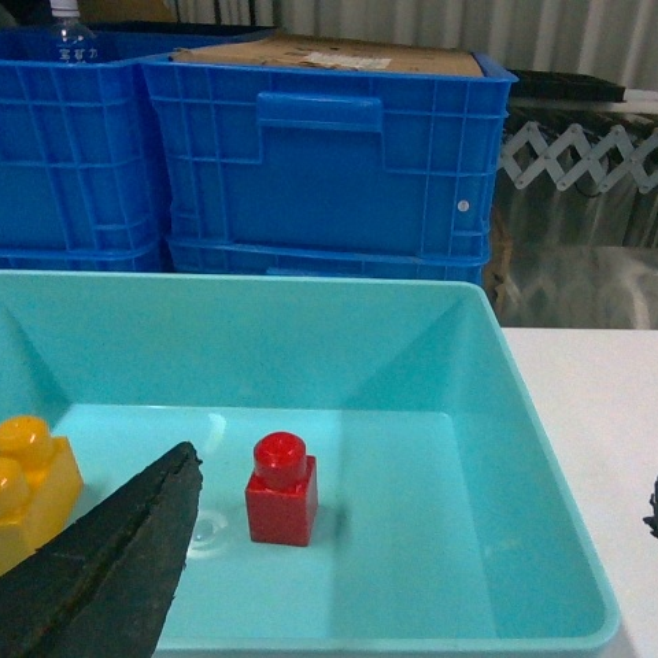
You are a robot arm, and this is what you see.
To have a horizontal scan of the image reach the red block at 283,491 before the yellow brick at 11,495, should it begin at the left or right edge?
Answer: Right
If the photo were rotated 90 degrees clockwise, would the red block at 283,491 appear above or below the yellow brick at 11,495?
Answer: Below
